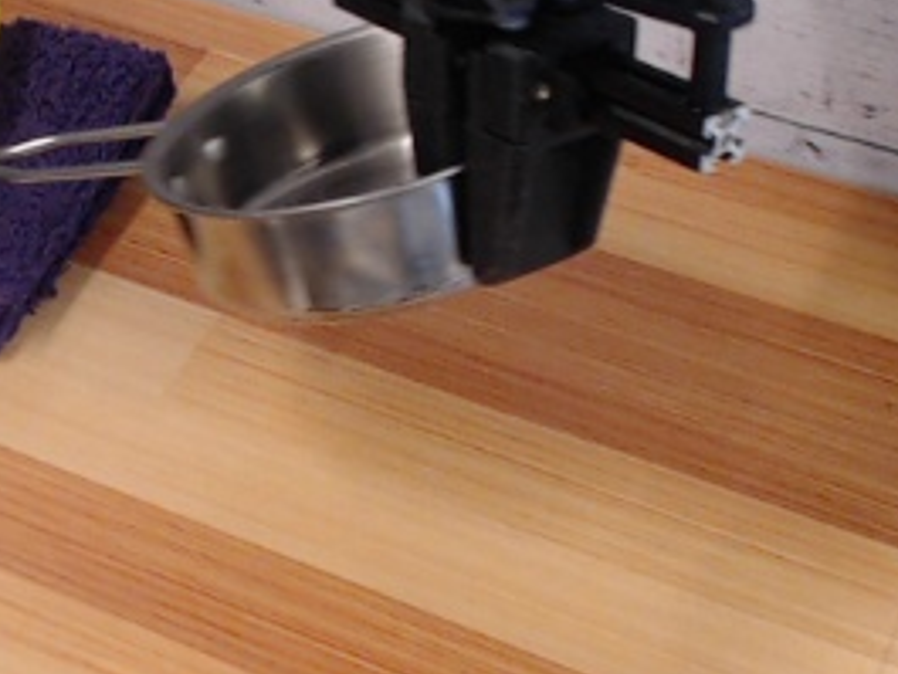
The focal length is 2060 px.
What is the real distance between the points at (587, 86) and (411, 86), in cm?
3.9
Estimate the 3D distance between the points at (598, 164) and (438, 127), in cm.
3.1
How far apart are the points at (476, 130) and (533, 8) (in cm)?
2.5
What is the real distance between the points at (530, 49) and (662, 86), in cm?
2.4
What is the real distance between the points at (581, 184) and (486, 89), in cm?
3.4
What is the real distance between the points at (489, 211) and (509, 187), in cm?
0.9
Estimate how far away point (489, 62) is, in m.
0.364
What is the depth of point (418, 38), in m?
0.378
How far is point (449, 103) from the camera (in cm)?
38.2
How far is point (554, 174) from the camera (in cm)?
38.3
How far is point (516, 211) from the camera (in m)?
0.374
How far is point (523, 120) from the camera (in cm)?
36.1
